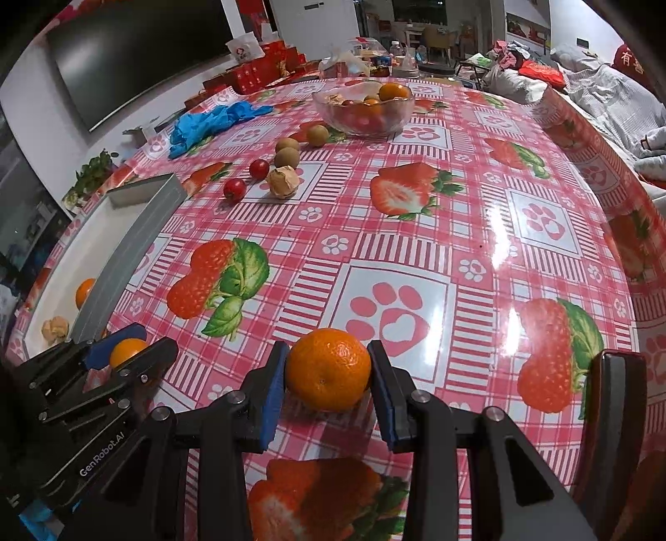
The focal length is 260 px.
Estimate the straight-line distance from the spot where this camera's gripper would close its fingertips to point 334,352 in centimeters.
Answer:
3.1

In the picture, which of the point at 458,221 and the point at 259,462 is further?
the point at 458,221

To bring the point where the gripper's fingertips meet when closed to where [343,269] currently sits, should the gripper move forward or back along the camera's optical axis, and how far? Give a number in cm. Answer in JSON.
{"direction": "forward", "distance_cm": 3.7}

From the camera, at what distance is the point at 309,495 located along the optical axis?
0.09 m

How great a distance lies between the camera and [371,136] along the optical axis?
25.8 centimetres

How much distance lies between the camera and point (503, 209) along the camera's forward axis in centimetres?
17.3

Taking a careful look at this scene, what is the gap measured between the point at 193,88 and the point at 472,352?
269.3 cm

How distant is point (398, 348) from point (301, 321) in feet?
0.19

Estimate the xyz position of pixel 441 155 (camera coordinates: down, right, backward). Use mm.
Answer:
(-137, 121, -225)

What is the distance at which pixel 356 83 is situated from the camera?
421 millimetres

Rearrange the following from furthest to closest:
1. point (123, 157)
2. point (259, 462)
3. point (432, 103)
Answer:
point (123, 157) > point (432, 103) > point (259, 462)

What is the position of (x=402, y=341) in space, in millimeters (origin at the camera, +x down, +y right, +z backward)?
(31, 42, -133)

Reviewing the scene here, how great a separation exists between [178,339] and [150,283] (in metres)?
0.08

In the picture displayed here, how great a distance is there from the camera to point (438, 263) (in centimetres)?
15.6

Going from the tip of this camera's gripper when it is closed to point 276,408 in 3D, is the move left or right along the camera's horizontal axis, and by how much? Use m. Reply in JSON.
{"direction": "left", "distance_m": 0.020}

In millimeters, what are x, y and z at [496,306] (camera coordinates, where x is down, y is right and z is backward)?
(13, 105, -132)

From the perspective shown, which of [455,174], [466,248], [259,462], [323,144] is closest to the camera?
[259,462]

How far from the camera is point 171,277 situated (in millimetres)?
193

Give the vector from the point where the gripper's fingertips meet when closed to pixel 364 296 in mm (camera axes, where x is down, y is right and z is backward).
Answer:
(-30, 22, -24)

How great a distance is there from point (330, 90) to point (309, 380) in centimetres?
34.4

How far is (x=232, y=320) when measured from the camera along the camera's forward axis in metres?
0.16

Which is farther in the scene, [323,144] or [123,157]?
[123,157]

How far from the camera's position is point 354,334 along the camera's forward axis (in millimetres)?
140

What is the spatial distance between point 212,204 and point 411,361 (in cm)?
23.5

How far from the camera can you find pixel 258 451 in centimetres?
6.4

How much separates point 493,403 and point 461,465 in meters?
0.04

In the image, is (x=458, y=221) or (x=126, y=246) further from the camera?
(x=126, y=246)
